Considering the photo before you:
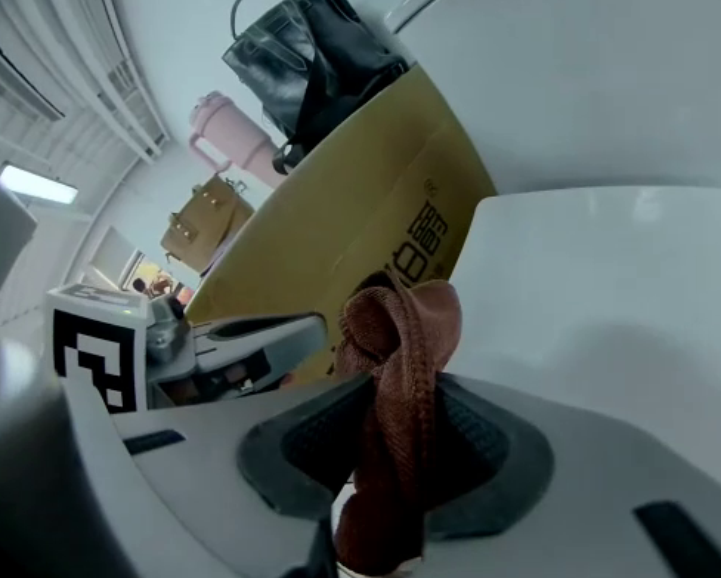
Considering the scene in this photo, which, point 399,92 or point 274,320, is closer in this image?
point 274,320

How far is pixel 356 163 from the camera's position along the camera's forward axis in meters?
0.291

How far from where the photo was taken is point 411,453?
3.39 inches

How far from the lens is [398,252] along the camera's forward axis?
1.177 ft

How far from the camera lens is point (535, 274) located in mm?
190

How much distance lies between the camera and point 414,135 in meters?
0.327

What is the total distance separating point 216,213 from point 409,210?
401 mm

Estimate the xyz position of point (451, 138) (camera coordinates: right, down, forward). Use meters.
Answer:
(0.177, -0.307, 0.366)

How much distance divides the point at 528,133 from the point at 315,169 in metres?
0.275

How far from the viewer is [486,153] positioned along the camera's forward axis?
24.9 cm

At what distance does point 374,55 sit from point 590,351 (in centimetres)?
52.6

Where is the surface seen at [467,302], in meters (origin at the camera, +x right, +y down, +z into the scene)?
(0.127, 0.018, 0.248)

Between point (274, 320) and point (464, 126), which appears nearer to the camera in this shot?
point (274, 320)

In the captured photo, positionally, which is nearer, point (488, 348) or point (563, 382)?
point (563, 382)

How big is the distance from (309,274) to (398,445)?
239 millimetres

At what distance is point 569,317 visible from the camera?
0.151 metres

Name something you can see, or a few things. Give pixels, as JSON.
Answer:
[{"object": "white toilet", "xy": [624, 303]}, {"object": "bunched brown cloth", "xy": [396, 334]}]

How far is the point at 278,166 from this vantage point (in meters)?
0.288
